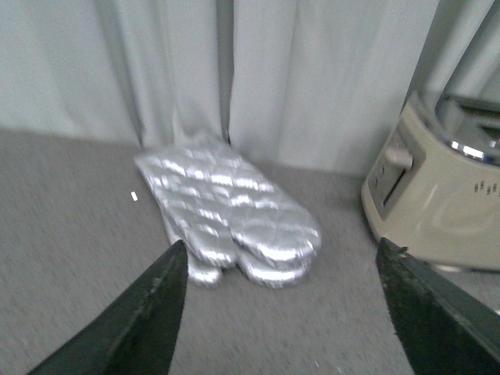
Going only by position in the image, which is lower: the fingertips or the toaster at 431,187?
the fingertips
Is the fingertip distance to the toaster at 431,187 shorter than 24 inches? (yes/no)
yes
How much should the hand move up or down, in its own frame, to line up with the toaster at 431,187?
down: 4.0 inches
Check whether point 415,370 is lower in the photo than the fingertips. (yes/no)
yes
